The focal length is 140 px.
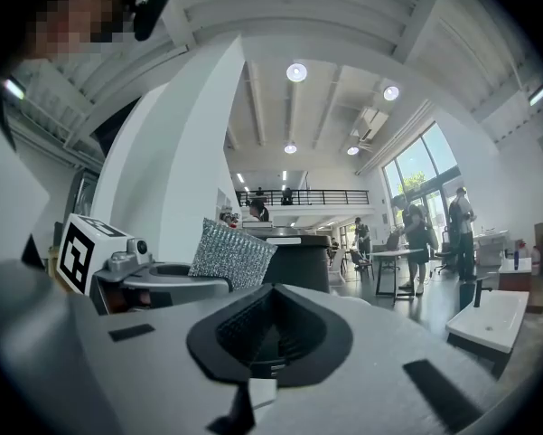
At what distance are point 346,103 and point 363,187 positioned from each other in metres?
3.945

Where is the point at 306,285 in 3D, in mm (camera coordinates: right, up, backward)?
(144, -280, -516)

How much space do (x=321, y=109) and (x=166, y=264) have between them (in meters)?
5.934

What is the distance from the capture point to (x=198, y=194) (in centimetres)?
34.9

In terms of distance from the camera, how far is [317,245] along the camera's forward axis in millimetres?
512

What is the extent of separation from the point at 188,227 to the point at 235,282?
0.238 meters

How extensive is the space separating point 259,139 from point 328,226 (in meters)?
5.197

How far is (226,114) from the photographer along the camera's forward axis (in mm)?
505

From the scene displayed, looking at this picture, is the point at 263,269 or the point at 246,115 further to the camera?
the point at 246,115

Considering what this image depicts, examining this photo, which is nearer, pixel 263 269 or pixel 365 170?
pixel 263 269

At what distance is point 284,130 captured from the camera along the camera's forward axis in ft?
17.193

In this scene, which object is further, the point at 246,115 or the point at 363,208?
the point at 363,208

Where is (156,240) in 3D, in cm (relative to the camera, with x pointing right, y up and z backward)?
(-21.6, -4.3, -21.2)

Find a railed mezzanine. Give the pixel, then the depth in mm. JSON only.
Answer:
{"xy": [290, 198], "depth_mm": 6250}

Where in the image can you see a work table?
(394,255)

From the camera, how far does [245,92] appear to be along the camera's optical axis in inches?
145.00

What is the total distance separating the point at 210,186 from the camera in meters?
0.418

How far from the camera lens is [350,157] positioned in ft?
18.964

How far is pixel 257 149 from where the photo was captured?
596.5cm
